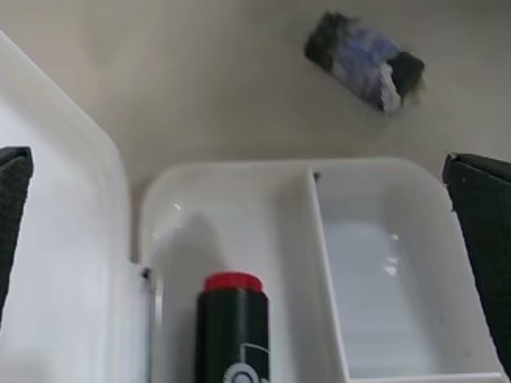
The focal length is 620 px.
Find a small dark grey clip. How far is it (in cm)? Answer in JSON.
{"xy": [367, 58], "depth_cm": 20.7}
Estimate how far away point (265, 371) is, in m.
0.15
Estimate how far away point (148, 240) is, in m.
0.17
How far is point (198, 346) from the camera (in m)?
0.15
